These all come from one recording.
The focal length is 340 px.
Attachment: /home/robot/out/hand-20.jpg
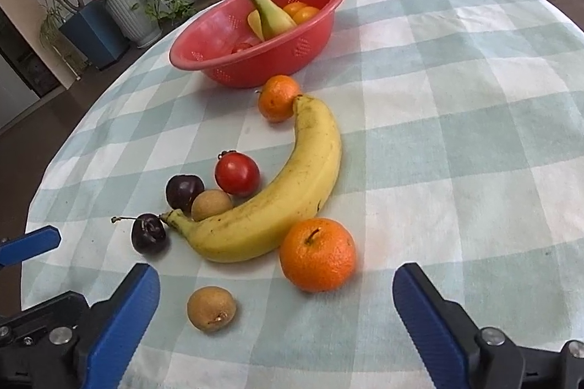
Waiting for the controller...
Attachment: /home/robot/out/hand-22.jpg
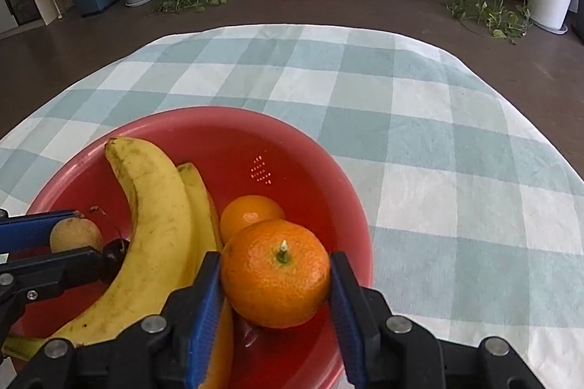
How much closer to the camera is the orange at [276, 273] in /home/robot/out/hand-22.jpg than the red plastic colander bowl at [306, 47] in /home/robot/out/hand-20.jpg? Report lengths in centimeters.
18.5cm.
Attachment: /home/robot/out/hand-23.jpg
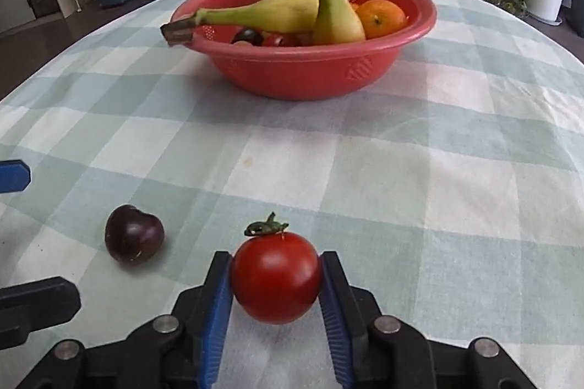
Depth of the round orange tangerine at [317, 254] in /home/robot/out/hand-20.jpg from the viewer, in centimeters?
15.5cm.
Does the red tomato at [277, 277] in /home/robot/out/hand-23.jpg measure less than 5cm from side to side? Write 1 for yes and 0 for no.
1
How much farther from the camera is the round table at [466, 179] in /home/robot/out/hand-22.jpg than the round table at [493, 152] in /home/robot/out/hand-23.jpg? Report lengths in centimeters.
3.7cm.
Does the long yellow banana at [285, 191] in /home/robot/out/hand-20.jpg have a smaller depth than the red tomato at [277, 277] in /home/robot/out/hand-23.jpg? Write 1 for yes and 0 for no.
0
